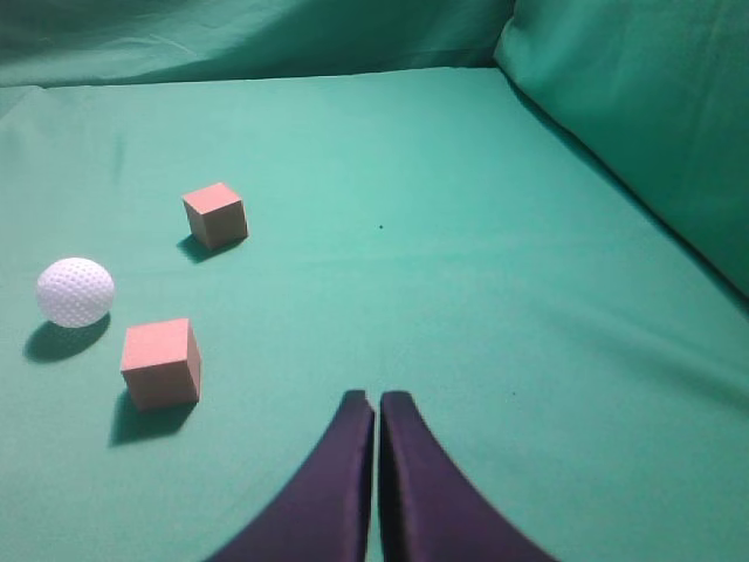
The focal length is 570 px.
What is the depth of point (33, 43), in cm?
66.5
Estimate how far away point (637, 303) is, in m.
0.34
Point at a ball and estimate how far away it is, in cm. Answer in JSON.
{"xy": [74, 292], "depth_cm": 31.1}
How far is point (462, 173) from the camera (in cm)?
46.8
